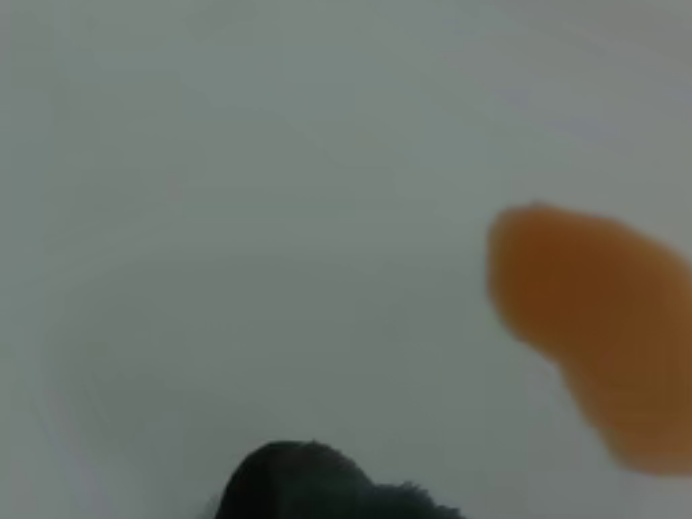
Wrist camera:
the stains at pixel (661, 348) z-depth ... 27.5 cm
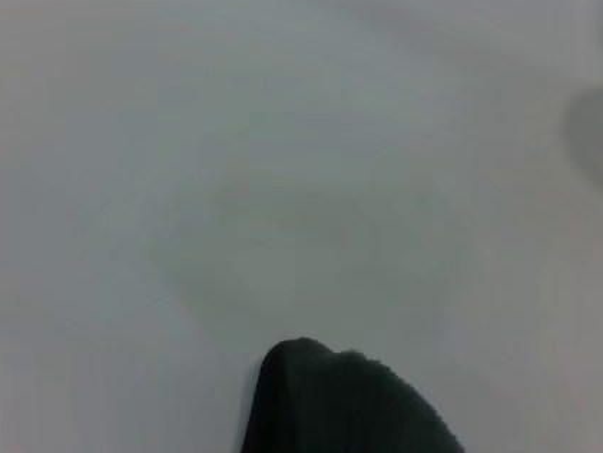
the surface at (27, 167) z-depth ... 27.2 cm
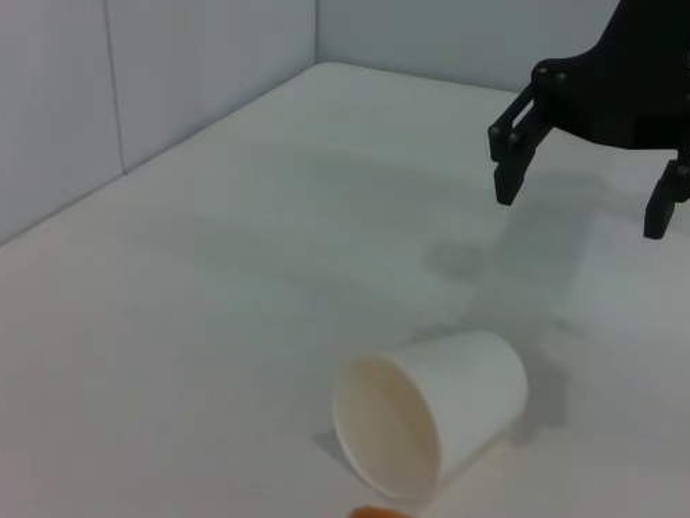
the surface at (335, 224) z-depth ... 65.7 cm
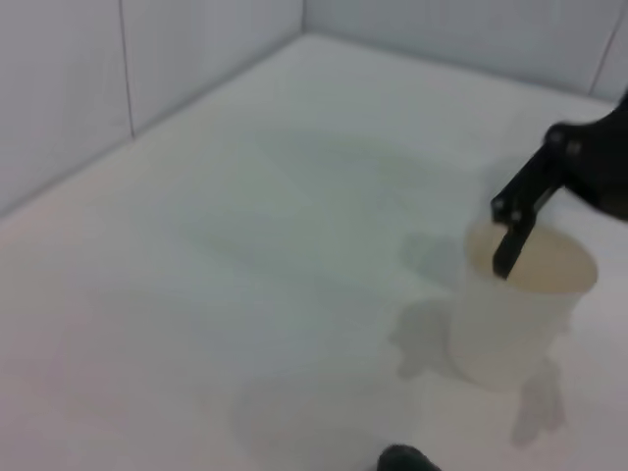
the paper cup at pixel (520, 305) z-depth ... 31.2 cm
